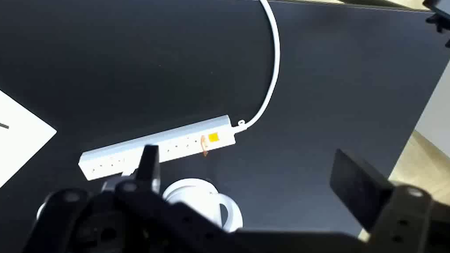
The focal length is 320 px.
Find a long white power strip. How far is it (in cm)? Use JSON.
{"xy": [205, 135], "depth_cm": 64.1}
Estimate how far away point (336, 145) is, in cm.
71.4
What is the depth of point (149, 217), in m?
0.094
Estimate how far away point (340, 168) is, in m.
0.155
